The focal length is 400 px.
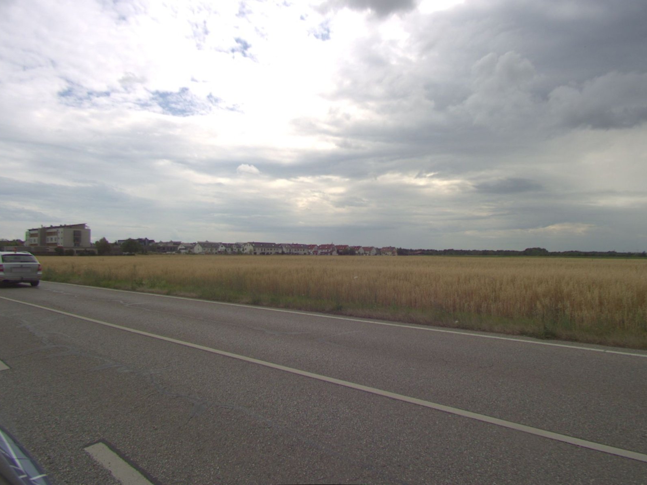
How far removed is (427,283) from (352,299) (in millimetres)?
2062

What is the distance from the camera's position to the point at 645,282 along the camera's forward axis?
8.19m

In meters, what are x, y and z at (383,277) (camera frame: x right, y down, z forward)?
(1.74, 0.99, 11.73)

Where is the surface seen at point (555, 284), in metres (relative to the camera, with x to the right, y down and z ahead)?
(5.18, 0.91, 9.00)

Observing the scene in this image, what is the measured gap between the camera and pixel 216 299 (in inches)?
496

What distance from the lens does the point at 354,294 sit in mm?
10734

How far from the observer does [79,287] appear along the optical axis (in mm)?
18329

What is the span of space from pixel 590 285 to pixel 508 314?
71.4 inches

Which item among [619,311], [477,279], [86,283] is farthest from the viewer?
[86,283]

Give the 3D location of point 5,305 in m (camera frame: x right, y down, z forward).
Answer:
(-8.86, 1.71, 11.30)

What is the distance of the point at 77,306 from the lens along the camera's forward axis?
37.3 feet

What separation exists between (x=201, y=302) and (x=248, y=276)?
101 inches

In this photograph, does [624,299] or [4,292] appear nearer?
[624,299]

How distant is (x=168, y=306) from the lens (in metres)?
11.2

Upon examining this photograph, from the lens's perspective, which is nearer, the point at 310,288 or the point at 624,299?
the point at 624,299

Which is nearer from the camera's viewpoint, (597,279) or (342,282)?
(597,279)

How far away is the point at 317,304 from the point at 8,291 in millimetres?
13627

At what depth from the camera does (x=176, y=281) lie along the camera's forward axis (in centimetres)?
1664

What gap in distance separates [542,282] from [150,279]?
15.3 metres

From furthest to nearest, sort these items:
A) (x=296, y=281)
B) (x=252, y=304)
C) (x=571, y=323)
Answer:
(x=296, y=281) > (x=252, y=304) > (x=571, y=323)

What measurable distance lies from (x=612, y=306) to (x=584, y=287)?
0.80 m

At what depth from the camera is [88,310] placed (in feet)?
34.5

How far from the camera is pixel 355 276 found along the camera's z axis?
1234cm
